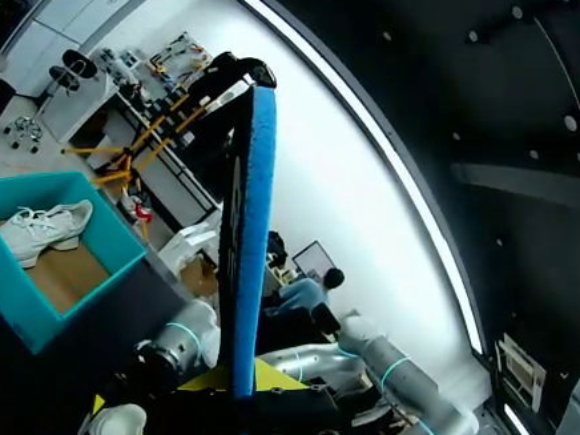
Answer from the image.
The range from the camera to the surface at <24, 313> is 27.2 cm.
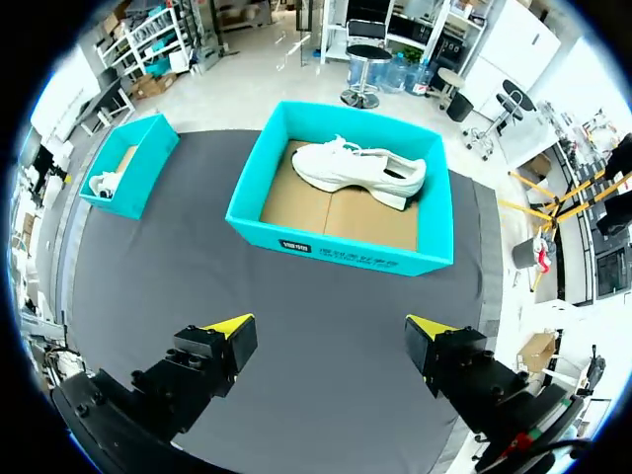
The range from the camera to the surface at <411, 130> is 39.0 cm.
